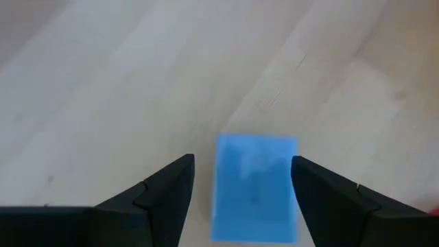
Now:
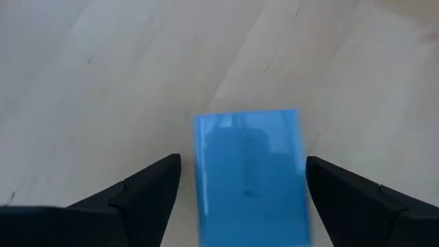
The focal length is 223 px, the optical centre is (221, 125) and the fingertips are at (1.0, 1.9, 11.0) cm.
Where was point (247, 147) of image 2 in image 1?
[253, 163]
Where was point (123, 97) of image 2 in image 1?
[154, 109]
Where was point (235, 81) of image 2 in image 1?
[246, 109]
